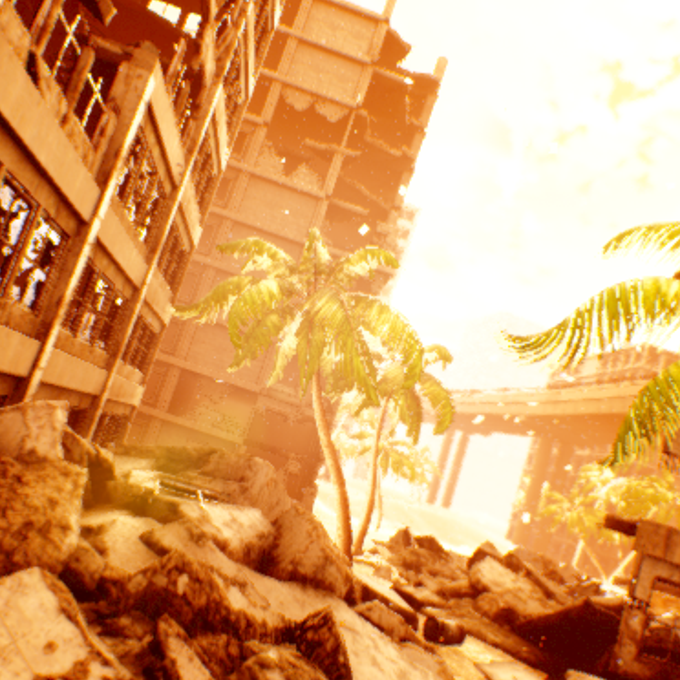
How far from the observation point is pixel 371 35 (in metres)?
38.6

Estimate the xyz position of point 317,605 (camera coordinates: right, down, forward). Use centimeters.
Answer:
(-39, 433, 925)

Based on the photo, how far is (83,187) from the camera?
32.7 feet

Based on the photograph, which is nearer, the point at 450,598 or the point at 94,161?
the point at 94,161

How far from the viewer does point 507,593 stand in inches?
662

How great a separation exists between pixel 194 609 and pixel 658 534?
9949 mm

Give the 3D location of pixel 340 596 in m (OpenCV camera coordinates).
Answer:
(-0.01, 4.57, 10.11)

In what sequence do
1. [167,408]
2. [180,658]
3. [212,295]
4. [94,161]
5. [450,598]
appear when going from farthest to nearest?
[167,408] → [212,295] → [450,598] → [94,161] → [180,658]

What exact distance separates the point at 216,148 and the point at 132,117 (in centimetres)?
912

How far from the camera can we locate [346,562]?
10.5 metres

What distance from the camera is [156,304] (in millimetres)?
17924

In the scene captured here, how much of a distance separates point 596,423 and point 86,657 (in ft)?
223

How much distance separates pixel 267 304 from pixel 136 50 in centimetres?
820

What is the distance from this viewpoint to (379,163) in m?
42.8

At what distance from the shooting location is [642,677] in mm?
11497

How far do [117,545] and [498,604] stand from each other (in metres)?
12.2

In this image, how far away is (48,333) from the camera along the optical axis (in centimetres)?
1027

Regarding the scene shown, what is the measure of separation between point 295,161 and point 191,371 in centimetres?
1557

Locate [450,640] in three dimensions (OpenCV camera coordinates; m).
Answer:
(2.38, 6.58, 12.52)

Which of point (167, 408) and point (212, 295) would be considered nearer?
point (212, 295)

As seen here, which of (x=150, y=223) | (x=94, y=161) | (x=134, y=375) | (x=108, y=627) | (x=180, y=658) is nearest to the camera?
(x=180, y=658)

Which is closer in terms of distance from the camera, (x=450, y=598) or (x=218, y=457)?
(x=218, y=457)

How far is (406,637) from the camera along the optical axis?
35.2 ft
